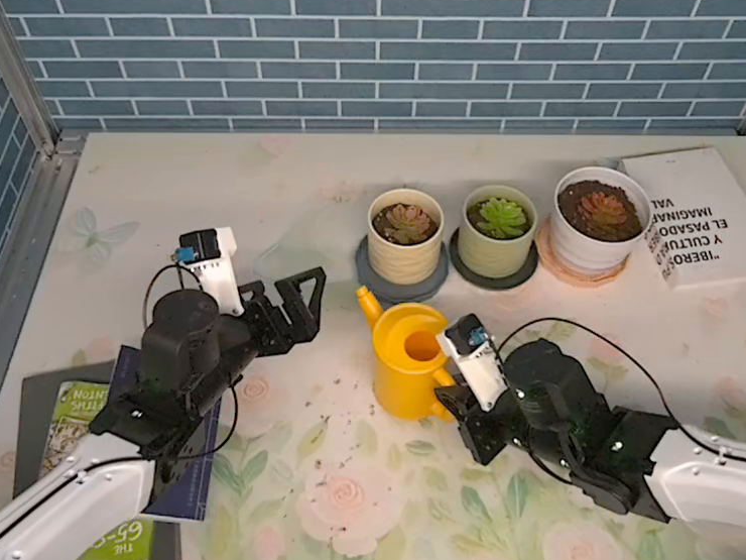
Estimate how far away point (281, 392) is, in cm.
94.6
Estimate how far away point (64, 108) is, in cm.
124.3
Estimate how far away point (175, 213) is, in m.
1.091
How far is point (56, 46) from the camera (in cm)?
113.8
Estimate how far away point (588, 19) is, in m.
1.094
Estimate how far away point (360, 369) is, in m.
0.960
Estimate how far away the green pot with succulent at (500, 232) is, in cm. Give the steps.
Edges: (500, 184), (500, 280)
Real size ~ 13.5 cm
Size in the image = 280 - 184 = 96 px
Focal length ~ 740 px
Depth = focal length * real size / size in the image = 740 * 13.5 / 96 = 104.1 cm
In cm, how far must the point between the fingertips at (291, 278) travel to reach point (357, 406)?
21.1
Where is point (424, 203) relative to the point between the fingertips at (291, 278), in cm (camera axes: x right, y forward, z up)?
16.4, 19.8, 8.4
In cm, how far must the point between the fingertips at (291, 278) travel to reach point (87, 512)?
35.2
